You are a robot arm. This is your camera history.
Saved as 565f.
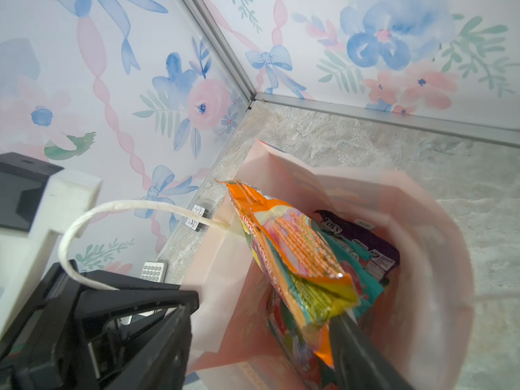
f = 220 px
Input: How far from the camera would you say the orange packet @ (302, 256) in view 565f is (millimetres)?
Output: 100 mm
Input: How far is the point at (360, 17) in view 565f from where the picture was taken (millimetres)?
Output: 337 mm
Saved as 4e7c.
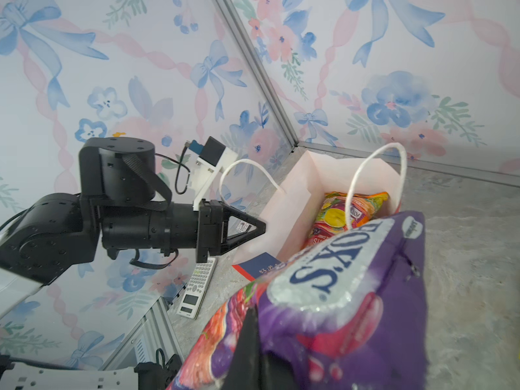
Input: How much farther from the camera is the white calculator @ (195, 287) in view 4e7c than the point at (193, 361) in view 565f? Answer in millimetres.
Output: 590 mm
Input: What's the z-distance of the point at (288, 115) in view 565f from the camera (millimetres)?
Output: 559 mm
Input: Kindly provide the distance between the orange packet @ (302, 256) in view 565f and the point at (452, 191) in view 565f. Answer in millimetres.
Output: 366 mm
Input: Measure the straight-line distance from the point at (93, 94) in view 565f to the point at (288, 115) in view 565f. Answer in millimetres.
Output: 418 mm
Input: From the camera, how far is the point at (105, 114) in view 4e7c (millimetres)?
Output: 519 mm
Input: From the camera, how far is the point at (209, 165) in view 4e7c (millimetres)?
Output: 289 mm
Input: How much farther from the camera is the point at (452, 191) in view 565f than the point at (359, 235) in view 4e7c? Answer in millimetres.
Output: 244 mm
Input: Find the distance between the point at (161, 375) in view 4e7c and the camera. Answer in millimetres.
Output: 445 mm
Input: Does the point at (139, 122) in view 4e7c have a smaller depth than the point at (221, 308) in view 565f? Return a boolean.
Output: false
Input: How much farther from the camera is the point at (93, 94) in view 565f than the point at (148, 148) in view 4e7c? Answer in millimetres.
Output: 188 mm
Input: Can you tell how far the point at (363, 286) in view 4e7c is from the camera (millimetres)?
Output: 71 mm
